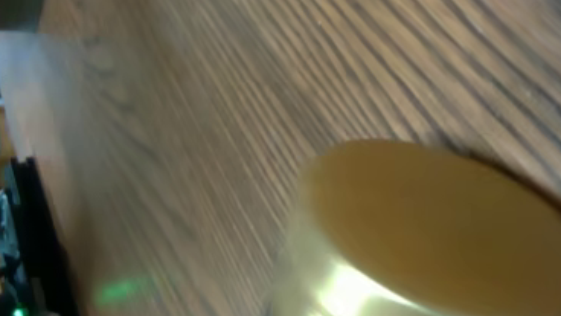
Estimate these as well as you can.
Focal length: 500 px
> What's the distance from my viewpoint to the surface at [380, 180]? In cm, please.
9.1cm
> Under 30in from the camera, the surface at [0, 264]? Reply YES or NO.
YES
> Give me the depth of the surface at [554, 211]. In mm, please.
89mm
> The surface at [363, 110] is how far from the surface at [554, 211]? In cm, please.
5.3cm
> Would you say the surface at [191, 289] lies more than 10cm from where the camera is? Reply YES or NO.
YES
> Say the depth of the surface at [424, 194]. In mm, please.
89mm
